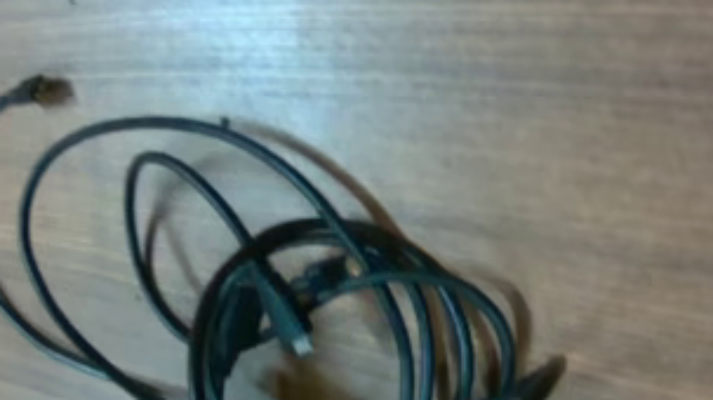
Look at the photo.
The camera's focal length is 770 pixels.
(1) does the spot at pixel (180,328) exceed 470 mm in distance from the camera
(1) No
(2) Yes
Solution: 1
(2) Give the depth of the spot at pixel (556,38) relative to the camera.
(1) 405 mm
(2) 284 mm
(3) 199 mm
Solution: 2
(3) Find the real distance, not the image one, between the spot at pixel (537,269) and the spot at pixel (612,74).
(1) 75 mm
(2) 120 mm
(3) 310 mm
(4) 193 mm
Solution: 1
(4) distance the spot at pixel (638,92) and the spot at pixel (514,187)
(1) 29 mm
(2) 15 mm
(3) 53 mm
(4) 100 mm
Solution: 3
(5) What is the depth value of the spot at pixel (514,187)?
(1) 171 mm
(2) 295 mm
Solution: 2
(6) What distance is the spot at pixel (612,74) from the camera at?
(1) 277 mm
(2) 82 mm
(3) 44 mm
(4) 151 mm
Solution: 1
